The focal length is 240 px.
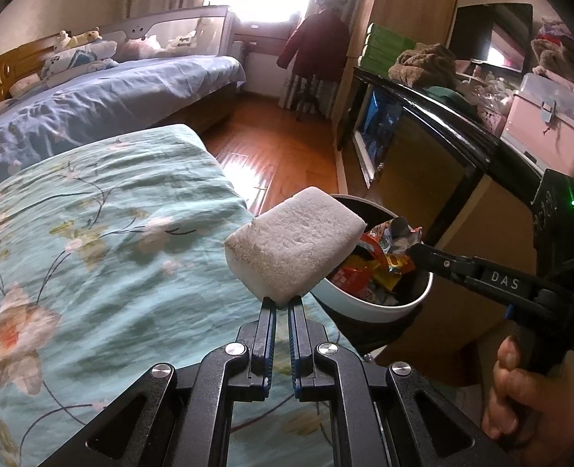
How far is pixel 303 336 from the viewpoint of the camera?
0.280ft

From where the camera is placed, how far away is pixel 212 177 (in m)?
0.262

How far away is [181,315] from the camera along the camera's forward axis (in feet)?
0.478

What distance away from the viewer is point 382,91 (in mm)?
801

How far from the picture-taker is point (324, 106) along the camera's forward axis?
7.287 ft

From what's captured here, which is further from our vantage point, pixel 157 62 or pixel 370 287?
pixel 157 62

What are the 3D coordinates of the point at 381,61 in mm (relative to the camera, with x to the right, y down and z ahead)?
(595, -1073, 1125)

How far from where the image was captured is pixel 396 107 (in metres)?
0.655

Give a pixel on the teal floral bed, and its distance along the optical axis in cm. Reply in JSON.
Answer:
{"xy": [96, 236], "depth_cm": 17.1}

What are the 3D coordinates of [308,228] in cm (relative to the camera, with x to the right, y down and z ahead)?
(1.2, -0.3, 13.8)

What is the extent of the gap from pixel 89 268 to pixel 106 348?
0.075 metres

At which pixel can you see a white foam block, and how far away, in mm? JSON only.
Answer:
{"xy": [294, 248], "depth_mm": 127}

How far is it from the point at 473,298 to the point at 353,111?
106.9 cm

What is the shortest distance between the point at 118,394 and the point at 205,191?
0.207 meters

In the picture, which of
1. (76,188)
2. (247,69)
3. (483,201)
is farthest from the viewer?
(247,69)

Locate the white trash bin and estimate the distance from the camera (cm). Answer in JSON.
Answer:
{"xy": [372, 308], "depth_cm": 22.2}

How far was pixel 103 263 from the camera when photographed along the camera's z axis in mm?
155

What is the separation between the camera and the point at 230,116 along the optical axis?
67.83 inches

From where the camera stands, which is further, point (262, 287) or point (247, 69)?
point (247, 69)

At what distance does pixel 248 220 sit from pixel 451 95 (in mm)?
766

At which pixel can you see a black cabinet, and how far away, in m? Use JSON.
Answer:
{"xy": [438, 142], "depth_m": 0.370}
